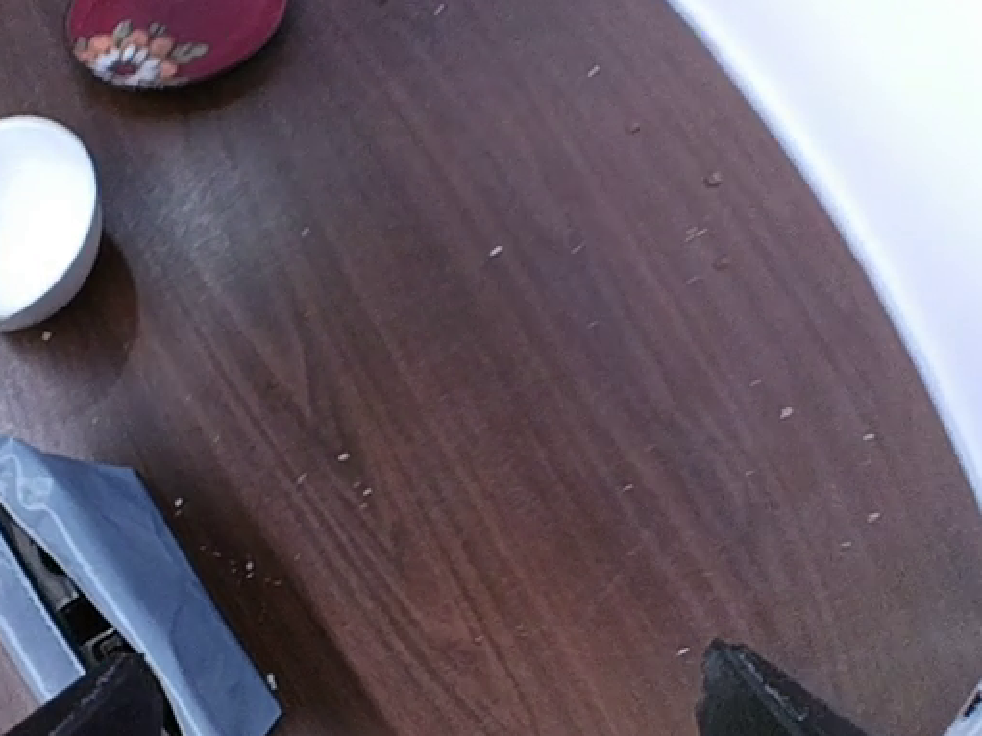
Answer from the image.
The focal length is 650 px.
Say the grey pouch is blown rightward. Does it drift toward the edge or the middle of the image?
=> the middle
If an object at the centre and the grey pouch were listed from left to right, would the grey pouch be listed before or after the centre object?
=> before
